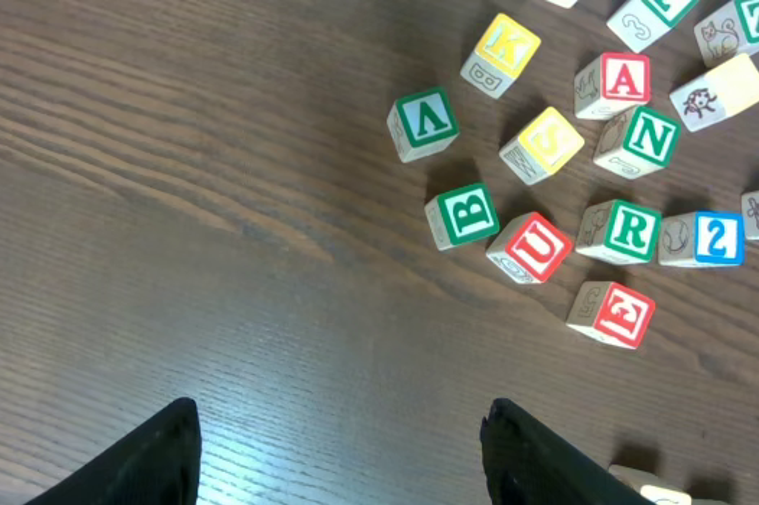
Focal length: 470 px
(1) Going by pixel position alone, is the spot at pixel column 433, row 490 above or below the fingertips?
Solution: below
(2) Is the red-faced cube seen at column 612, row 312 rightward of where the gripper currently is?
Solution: yes
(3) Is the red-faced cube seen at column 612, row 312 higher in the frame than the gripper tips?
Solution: yes
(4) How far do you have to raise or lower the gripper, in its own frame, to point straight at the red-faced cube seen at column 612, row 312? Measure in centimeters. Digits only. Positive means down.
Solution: 7.0
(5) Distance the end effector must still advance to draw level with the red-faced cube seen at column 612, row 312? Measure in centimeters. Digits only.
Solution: 15.4
